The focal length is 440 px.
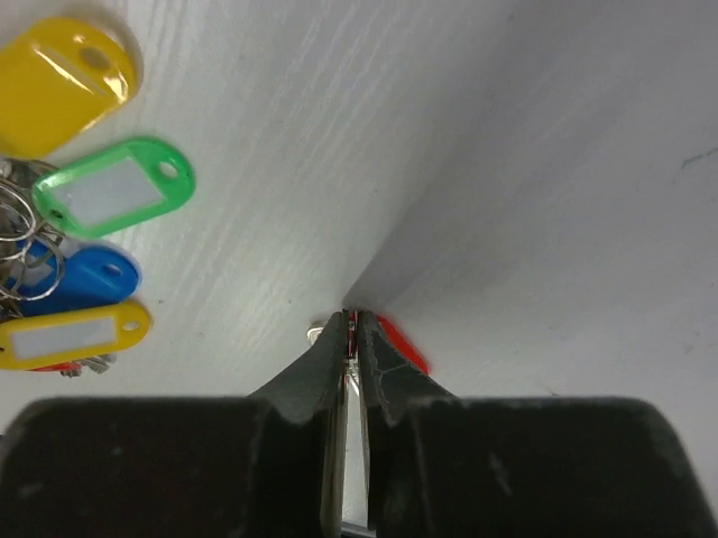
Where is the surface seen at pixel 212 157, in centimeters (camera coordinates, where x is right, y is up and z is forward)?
(-3.9, 3.0, 11.5)

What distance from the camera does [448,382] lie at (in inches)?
7.15

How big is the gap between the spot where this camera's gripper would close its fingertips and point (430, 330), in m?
0.030

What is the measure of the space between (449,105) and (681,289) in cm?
10.0

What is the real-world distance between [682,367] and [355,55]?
166mm

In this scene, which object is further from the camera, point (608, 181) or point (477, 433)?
point (608, 181)

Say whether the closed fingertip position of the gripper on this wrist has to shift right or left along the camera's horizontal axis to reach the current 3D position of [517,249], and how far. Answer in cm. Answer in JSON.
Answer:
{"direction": "right", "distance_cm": 4.9}

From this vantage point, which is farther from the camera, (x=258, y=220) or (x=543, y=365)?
(x=543, y=365)

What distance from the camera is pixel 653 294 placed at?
14.0cm

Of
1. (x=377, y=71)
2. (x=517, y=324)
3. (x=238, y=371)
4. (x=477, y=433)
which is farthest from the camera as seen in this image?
(x=238, y=371)

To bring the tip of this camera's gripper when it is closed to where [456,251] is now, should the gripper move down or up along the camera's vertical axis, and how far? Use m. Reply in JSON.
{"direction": "up", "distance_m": 0.023}

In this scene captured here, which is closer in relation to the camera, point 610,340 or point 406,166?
point 406,166

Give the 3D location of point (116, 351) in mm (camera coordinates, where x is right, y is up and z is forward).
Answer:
(-101, -34, 180)

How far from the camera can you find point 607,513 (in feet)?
0.095

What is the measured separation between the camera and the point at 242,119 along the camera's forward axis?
0.351 feet

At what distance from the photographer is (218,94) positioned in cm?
10.3

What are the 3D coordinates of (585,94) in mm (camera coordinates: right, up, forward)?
(51, 40, 98)

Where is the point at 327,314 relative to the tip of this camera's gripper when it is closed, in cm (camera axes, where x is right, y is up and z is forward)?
(-0.9, 0.1, 0.7)

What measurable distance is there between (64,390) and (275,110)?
7.22 inches

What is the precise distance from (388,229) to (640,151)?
0.218 feet

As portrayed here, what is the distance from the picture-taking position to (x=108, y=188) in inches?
4.76

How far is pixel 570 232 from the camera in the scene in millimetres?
125

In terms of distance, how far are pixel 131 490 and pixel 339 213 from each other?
0.331 feet

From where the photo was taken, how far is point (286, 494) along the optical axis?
0.052m

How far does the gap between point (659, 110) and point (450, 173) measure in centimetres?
4.9

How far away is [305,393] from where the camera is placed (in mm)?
80

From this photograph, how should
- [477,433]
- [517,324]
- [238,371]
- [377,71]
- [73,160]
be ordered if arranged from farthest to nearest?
[238,371], [517,324], [73,160], [377,71], [477,433]
